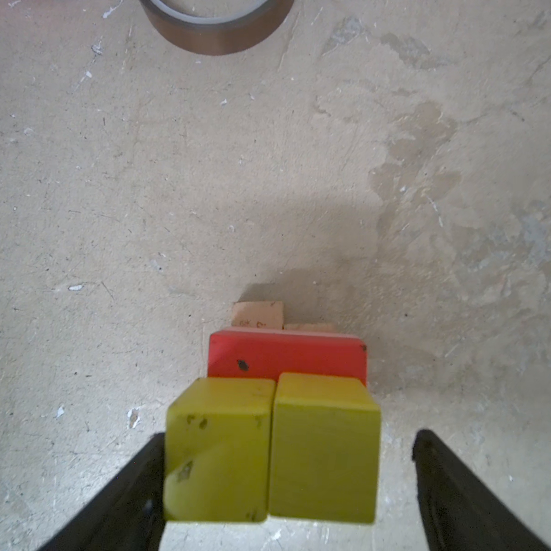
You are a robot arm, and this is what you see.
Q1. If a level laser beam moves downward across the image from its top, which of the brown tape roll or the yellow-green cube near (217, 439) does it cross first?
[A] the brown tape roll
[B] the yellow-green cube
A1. A

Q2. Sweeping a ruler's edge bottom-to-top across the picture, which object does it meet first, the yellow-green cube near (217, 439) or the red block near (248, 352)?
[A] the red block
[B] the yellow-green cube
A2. B

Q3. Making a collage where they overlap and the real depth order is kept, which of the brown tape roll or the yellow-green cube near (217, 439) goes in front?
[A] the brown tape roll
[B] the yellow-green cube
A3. B

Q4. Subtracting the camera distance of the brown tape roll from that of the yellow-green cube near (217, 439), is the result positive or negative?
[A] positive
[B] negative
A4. B

